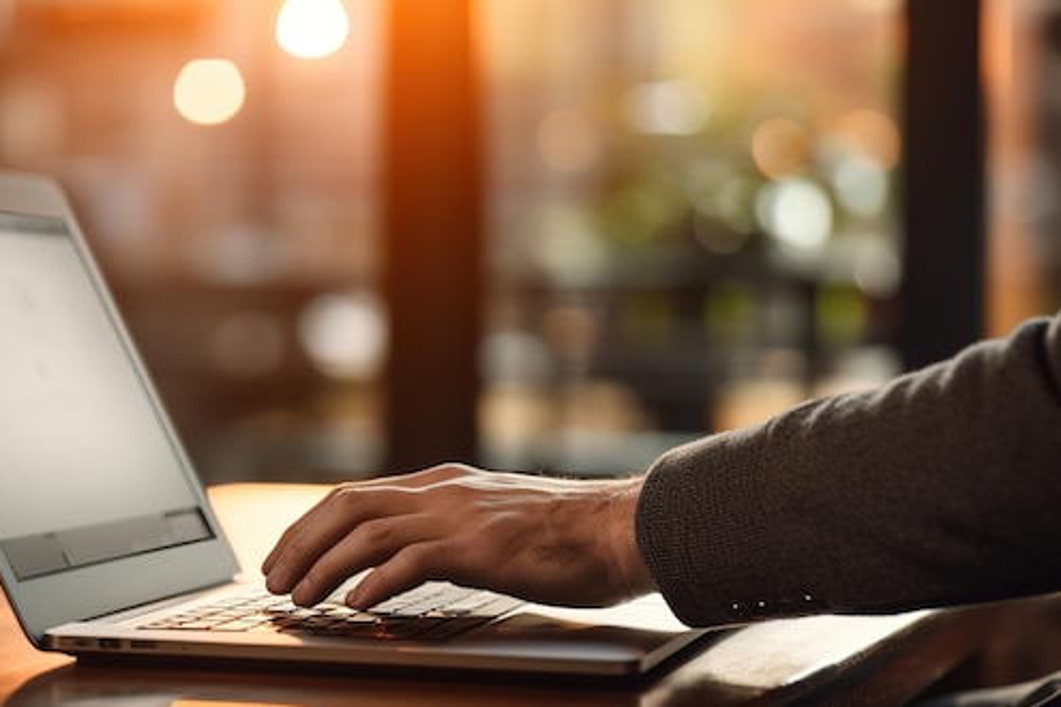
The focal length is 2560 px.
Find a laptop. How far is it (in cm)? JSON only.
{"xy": [121, 453], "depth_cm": 114.5}
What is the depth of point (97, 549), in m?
1.077
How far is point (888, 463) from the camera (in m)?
0.939
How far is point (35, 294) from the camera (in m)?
1.136
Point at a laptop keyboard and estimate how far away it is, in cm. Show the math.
Pixel: (339, 618)
Edge pixels: (142, 626), (515, 605)
Span in the image = √((515 - 142)² + (626 - 605)²) = 374 px
Physical span ≈ 15.0 cm
Depth = focal length × physical span / span in the image = 2560 × 15.0 / 374 = 102.7 cm
